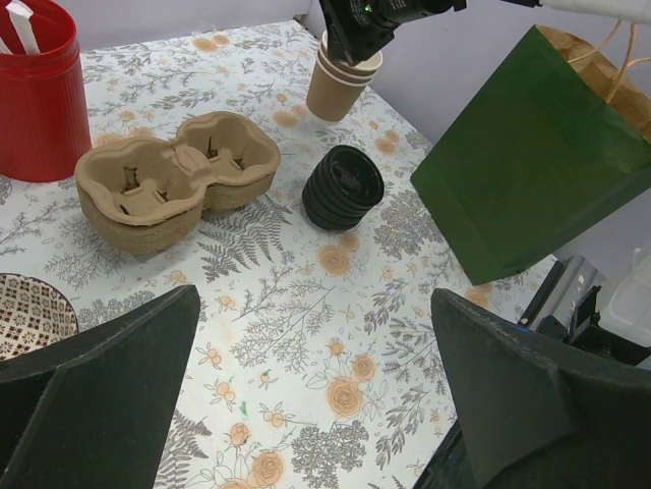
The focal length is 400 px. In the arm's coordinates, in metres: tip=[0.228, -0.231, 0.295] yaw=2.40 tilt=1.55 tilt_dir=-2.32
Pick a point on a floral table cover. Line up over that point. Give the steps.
Floral table cover: at (306, 337)
Where the gripper would land: (206, 447)
Offset right in the image ≈ 0.089 m
Offset up in the image ≈ 0.119 m
Image right, in the arm's axes = (cos(yaw), sin(yaw)) = (cos(2.40), sin(2.40)) = (-0.737, 0.675)
Image up, in the arm's axes = (-sin(yaw), cos(yaw)) = (-0.675, -0.737)
Move = offset right · image right + offset up · image up = 0.089 · (-0.737, 0.675) + 0.119 · (-0.675, -0.737) = (-0.146, -0.028) m
New position = tip + move = (0.228, -0.231) + (-0.146, -0.028) = (0.082, -0.259) m
Length of the move = √((-0.146)² + (-0.028)²) = 0.149 m
Lined up to begin with (within 0.02 m)? 0.149 ≥ 0.02, so no
